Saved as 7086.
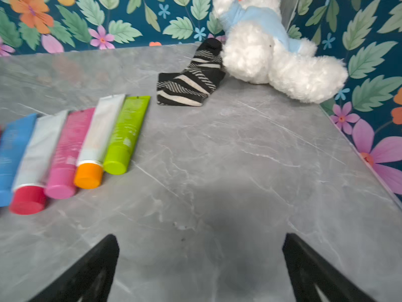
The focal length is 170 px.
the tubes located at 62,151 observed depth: 229 millimetres
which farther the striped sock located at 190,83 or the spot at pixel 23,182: The striped sock located at 190,83
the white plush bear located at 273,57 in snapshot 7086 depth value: 273 millimetres
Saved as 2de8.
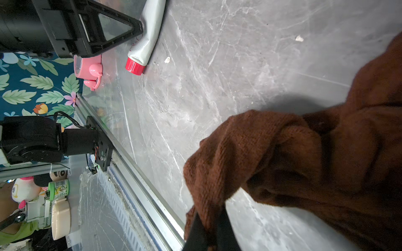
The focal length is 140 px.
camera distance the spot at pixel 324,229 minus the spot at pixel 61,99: -472 millimetres
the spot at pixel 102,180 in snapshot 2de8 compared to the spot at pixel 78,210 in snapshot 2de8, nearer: The spot at pixel 102,180 in snapshot 2de8
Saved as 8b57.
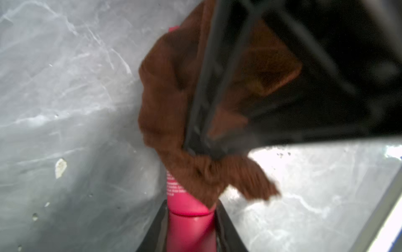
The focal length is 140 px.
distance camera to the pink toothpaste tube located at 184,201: 83 millimetres
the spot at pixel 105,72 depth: 116 millimetres
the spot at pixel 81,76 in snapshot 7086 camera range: 361 millimetres
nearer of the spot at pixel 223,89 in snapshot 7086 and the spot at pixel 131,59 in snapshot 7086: The spot at pixel 223,89 in snapshot 7086
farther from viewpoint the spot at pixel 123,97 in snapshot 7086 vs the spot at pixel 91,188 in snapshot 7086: The spot at pixel 123,97 in snapshot 7086
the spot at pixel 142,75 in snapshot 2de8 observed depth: 264 millimetres
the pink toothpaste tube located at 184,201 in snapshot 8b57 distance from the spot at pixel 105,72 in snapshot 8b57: 112 millimetres
